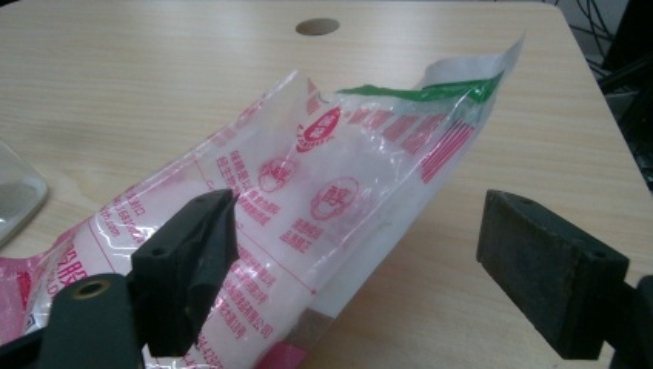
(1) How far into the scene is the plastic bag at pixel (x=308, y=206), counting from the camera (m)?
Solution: The depth is 0.124 meters.
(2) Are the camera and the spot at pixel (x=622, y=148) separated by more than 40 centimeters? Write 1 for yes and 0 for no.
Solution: 0
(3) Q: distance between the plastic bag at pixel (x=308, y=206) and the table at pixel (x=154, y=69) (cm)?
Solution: 29.3 centimeters or so.
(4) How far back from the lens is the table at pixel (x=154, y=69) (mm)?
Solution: 332 millimeters or so.
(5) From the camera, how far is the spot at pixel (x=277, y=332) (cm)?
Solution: 9.5 centimeters from the camera.
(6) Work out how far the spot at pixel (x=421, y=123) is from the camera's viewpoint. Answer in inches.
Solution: The spot at pixel (x=421, y=123) sits about 4.9 inches away.
